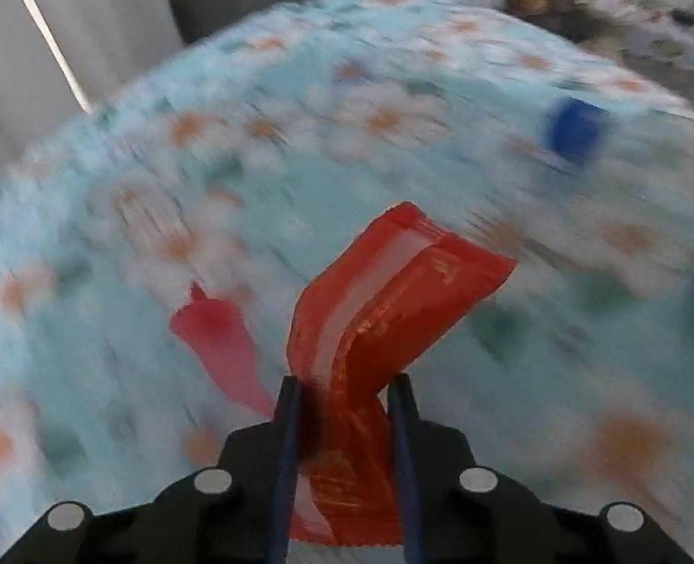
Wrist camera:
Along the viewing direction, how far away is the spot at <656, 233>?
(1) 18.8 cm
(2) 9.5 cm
(1)
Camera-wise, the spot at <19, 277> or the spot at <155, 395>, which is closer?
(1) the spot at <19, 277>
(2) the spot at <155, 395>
(2)
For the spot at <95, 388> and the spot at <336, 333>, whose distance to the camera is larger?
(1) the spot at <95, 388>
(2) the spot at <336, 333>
(1)
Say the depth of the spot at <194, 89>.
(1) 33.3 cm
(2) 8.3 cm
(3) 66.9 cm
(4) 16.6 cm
(1)
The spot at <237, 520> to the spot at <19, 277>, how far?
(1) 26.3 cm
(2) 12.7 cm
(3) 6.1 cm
(1)
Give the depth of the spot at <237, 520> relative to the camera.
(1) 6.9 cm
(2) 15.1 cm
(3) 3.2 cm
(1)
